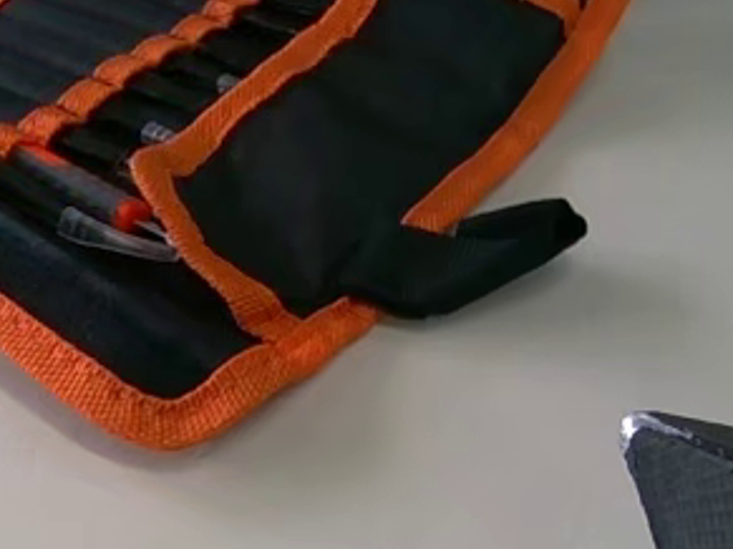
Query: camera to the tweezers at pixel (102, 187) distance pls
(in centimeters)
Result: about 21.1 centimeters
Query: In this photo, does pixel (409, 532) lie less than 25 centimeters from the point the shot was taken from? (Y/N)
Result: Y
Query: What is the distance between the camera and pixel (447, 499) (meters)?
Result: about 0.169 meters
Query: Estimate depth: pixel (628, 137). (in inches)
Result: about 10.5 inches
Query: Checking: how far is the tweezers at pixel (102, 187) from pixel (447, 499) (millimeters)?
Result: about 100 millimeters
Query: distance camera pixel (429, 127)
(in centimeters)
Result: about 25.0 centimeters
